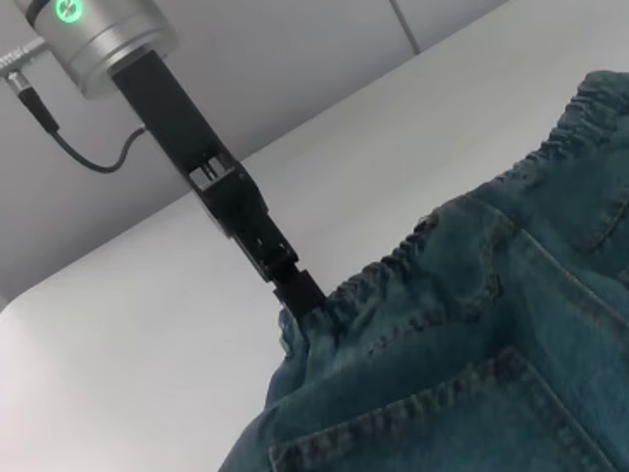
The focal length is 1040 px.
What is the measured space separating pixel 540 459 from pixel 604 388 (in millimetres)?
39

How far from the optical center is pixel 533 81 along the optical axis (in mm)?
698

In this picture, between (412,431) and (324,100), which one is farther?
(324,100)

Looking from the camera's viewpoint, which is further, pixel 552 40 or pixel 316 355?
pixel 552 40

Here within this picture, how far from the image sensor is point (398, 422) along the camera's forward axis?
44.1 centimetres

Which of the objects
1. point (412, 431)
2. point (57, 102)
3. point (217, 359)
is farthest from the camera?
point (57, 102)

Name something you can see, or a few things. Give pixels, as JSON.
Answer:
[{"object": "puckered waistband", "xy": [414, 248]}]

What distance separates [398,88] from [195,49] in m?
0.163

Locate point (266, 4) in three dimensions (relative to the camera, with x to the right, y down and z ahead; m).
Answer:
(-0.038, -0.184, 0.829)

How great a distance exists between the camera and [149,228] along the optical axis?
0.841 m

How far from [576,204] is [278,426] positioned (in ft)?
0.567

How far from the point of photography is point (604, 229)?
0.466m

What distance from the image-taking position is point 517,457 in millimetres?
390

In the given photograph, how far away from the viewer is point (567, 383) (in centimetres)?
39.2

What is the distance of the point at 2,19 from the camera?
801 mm

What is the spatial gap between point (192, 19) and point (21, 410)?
12.84 inches

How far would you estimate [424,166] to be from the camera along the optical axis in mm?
672

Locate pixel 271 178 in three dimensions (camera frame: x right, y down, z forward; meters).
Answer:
(-0.033, -0.044, 0.798)
